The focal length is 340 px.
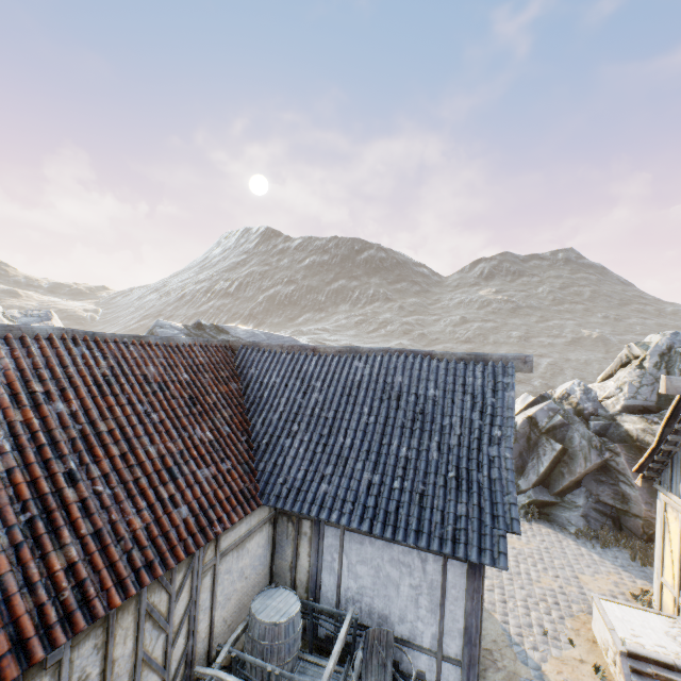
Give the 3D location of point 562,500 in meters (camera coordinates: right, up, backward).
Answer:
(8.52, -6.15, -13.08)

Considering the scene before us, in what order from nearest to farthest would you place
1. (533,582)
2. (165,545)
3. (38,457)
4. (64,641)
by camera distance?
(64,641) → (38,457) → (165,545) → (533,582)

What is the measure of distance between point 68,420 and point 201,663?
4.37 metres

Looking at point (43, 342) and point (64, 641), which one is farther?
point (43, 342)

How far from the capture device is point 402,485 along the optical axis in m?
6.12

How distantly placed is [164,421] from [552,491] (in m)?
14.2

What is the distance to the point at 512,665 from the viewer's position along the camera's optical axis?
6723mm

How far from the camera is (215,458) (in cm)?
642

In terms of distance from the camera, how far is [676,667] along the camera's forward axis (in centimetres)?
611

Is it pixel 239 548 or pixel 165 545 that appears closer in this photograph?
pixel 165 545

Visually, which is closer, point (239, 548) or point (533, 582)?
point (239, 548)

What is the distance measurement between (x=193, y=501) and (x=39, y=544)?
1971 millimetres

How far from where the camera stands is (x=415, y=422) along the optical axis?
690 cm

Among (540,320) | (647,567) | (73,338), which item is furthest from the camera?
(540,320)

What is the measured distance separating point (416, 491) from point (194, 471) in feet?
12.7

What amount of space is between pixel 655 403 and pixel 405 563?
11.9 m

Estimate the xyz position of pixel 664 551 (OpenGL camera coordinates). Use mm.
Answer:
(7709, -5026, -8102)

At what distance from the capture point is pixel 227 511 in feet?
19.0

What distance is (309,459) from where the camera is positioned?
6887 millimetres

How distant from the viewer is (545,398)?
15.5 meters

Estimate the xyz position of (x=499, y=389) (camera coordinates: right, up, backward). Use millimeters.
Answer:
(3208, -998, -6867)

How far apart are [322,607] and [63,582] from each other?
15.4 ft

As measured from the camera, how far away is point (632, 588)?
30.4 feet
